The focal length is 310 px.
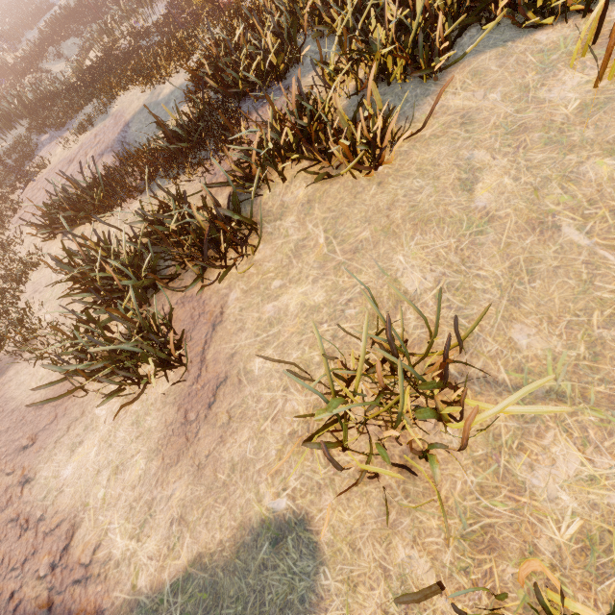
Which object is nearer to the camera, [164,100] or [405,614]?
[405,614]

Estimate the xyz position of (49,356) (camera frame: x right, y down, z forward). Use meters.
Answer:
(-4.97, 0.95, 5.92)

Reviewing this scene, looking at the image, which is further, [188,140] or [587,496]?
[188,140]

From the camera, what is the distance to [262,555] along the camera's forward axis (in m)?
3.18

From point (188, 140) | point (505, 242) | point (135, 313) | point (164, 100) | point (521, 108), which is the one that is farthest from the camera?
point (164, 100)

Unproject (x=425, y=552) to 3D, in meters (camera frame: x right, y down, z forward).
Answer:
(1.05, 2.18, 2.74)

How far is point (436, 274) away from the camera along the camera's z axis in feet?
13.0

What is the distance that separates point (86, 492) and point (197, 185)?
6191 millimetres

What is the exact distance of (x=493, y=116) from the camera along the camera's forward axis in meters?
4.58

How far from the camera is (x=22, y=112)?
1614cm

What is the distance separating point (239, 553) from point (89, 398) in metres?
3.86

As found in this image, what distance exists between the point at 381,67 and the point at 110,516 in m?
8.39

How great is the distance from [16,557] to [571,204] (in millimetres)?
8353

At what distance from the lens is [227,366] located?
4.62m

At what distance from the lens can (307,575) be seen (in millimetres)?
2963

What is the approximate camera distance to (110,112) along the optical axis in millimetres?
11953

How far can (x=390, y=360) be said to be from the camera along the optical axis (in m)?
3.13

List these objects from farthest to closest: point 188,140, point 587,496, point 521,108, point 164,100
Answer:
point 164,100
point 188,140
point 521,108
point 587,496

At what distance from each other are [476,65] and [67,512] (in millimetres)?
9219

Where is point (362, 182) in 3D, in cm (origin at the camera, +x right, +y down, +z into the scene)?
(92, -209, 513)

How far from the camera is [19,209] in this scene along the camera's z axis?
37.8 ft

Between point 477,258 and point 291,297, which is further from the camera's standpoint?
point 291,297

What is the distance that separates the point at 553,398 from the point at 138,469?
5046 millimetres
